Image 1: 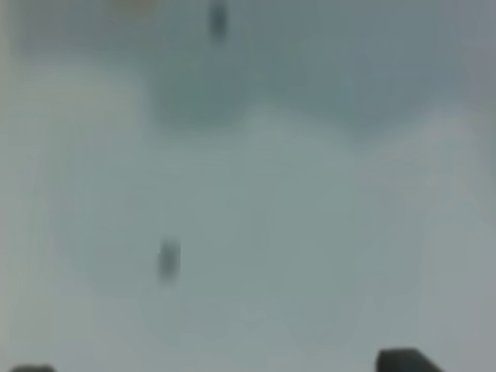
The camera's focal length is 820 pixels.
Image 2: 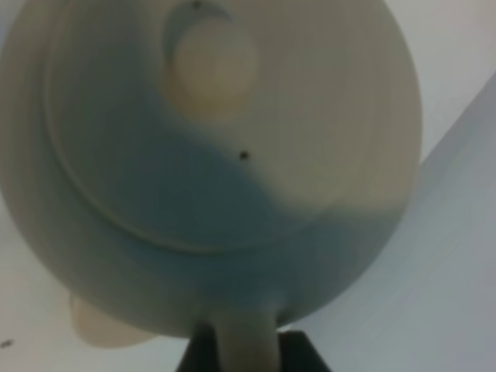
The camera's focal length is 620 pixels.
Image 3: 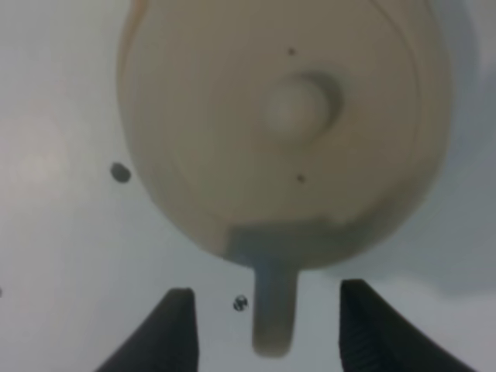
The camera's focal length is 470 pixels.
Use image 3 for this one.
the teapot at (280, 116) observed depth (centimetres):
17.2
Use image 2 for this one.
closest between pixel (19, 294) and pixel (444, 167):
pixel (19, 294)
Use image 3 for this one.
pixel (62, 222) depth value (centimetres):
19.1
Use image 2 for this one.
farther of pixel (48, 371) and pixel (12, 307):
pixel (48, 371)
